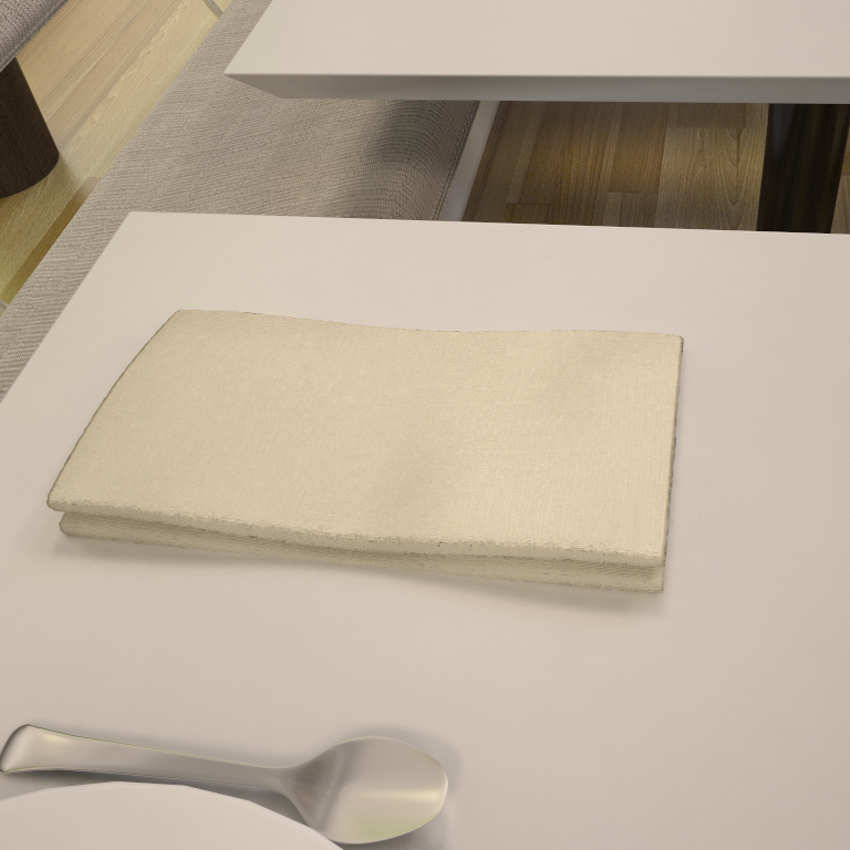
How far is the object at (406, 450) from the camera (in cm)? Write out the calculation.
Opposite edges: (73, 446), (671, 498)
True size: about 28.5 cm
Apparent size = sqrt((671 - 73)^2 + (498 - 446)^2) = 600 px
Focal length: about 980 px
Depth = focal length * true size / apparent size = 980 * 28.5 / 600 = 46.5 cm
